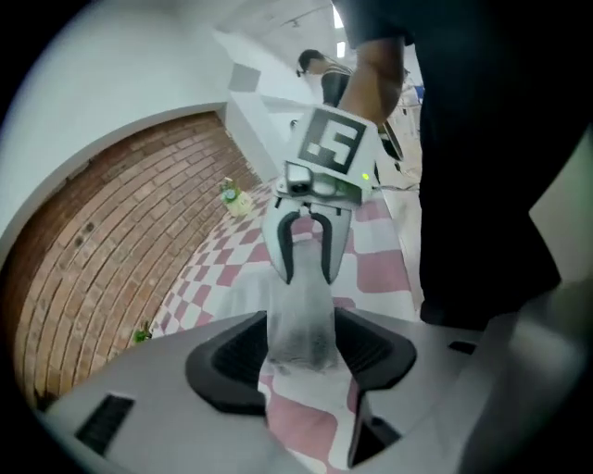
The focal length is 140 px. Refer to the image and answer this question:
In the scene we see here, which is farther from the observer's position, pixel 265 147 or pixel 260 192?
pixel 265 147

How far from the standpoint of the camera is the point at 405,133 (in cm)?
249.9

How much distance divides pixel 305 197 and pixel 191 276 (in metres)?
0.554

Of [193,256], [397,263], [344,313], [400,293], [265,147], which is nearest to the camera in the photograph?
[344,313]

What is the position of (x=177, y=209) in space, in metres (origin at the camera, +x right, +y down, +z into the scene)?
(-0.615, -0.153, 0.567)

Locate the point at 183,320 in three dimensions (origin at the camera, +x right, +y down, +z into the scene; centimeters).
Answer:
(-32.1, 22.6, 29.1)

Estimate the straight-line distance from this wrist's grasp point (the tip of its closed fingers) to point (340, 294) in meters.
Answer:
0.086

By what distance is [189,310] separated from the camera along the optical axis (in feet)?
1.019

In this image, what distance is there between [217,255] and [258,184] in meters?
0.862

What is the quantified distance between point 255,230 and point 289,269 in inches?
11.85

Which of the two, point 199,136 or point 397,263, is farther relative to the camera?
point 199,136

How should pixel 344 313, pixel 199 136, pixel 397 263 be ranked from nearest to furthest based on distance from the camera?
1. pixel 344 313
2. pixel 397 263
3. pixel 199 136

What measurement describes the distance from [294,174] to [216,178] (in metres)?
0.912

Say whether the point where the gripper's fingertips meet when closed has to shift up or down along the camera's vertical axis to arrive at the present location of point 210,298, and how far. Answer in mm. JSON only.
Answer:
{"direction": "down", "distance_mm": 95}

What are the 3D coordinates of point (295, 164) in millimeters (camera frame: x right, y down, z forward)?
(-4, -72, 123)

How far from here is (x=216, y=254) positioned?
18.31 inches

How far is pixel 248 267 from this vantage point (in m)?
0.319

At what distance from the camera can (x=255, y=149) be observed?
968 millimetres

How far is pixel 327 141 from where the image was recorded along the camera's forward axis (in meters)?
0.110

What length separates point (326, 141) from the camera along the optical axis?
110 millimetres

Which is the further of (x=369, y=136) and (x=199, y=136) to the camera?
(x=199, y=136)

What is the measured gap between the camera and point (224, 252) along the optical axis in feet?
1.443

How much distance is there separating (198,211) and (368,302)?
856 millimetres

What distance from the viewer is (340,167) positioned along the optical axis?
4.63 inches

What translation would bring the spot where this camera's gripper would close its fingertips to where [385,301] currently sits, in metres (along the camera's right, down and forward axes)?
(0.095, 0.020, 0.035)

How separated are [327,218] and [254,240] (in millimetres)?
290

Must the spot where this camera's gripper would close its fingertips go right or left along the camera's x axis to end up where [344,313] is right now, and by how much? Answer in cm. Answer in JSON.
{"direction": "right", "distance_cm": 2.7}
